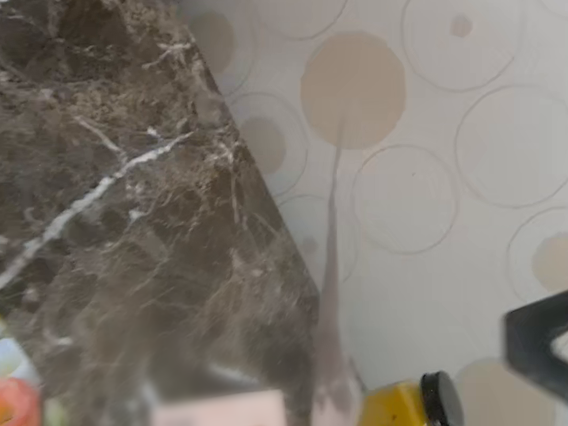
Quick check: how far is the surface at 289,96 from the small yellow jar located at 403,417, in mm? approx. 309 mm
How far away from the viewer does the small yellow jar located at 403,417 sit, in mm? approx. 367 mm
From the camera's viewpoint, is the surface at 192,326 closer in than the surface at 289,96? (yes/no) yes
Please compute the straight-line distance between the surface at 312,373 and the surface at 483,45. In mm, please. approx. 305 mm
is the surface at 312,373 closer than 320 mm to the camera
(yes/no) no
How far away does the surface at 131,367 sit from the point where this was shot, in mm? approx. 289 mm
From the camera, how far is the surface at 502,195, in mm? approx. 490 mm
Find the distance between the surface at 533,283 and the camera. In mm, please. approx. 498 mm
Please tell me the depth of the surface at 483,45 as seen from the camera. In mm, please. approx. 465 mm
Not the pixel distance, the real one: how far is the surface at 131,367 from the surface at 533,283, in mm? approx. 383 mm
